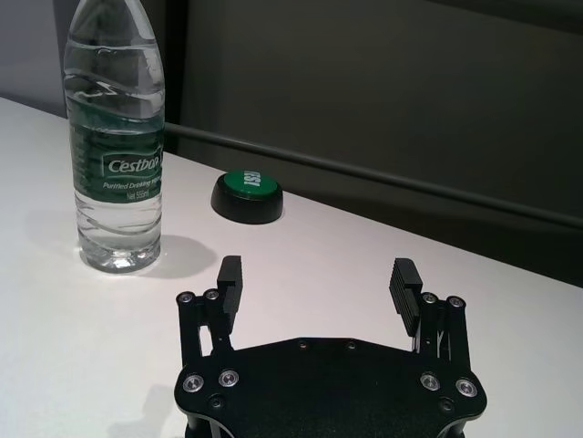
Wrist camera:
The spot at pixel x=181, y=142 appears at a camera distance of 99 cm.
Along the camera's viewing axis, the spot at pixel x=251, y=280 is 32 cm out.
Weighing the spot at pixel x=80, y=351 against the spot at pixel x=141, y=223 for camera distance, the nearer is the spot at pixel x=80, y=351.
